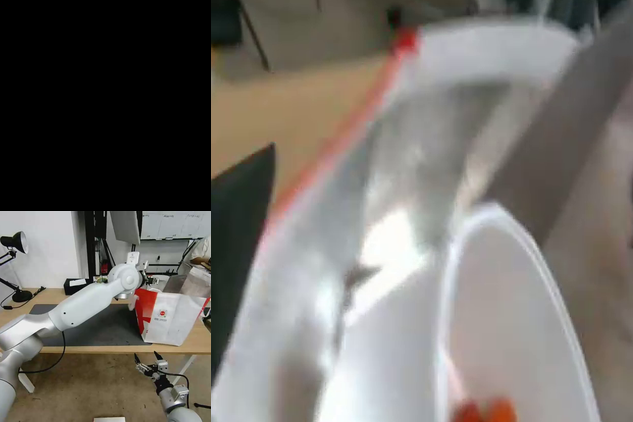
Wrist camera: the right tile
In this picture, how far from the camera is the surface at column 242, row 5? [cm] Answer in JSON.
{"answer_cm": 196.8}
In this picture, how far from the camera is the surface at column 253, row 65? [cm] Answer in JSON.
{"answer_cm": 186.7}
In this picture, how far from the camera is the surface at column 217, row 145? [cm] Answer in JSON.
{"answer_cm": 53.6}
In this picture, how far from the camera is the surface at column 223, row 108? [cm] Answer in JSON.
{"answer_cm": 57.2}
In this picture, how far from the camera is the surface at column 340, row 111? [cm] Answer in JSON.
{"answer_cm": 61.6}
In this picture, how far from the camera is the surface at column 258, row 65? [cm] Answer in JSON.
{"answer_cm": 187.2}
